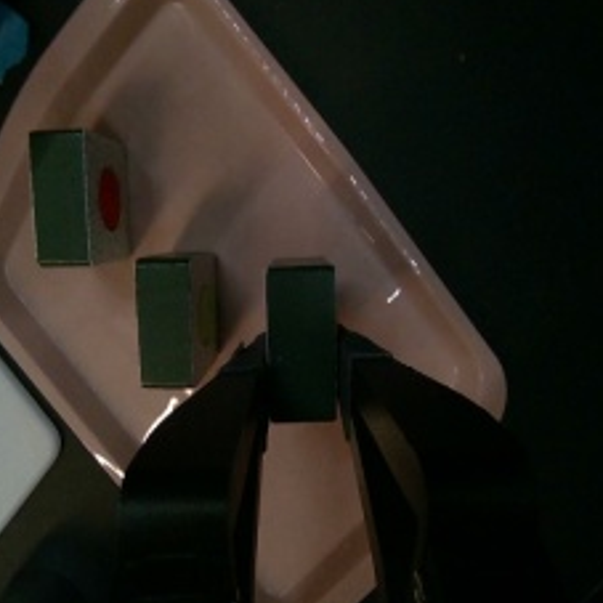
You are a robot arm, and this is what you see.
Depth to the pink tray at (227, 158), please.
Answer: 17.0 centimetres
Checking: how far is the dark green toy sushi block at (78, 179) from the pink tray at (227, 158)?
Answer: 5.7 centimetres
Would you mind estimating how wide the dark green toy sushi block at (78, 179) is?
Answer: 3.4 centimetres
